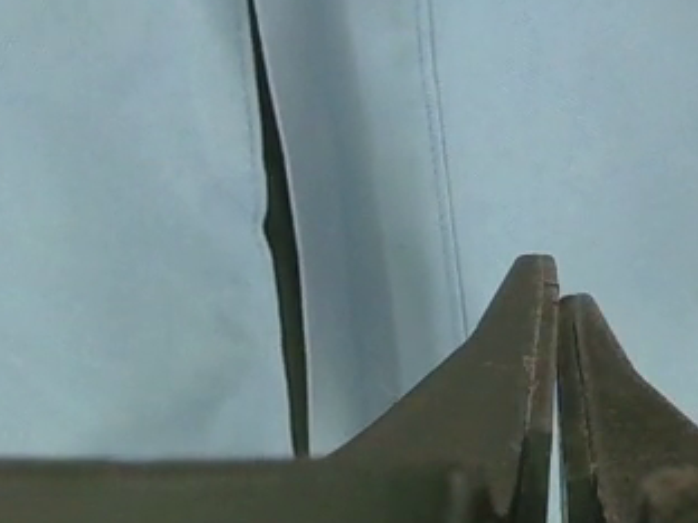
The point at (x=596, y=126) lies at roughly 26.2 centimetres from the camera.
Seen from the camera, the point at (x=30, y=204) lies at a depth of 28.1 centimetres.
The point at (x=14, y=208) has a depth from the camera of 28.2 centimetres.
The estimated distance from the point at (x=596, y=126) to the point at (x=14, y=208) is 15.8 centimetres.
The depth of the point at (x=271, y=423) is 26.7 centimetres.
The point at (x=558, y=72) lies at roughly 26.1 centimetres from the camera.
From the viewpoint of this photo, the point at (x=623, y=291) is 25.9 centimetres away.
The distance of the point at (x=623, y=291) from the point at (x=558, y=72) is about 6.4 centimetres.
